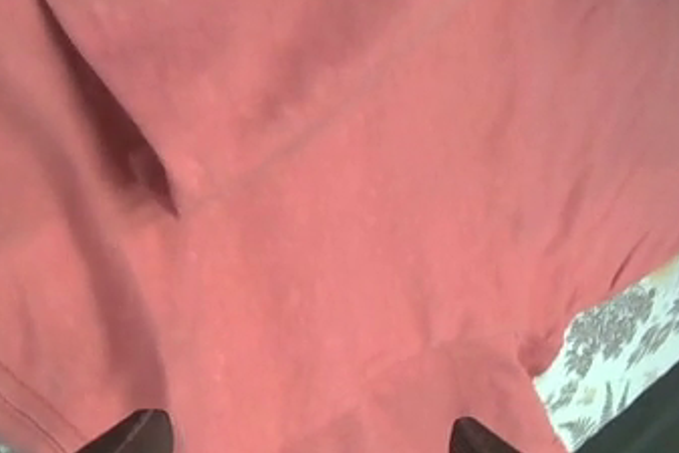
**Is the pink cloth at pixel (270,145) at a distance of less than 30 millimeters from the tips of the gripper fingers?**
No.

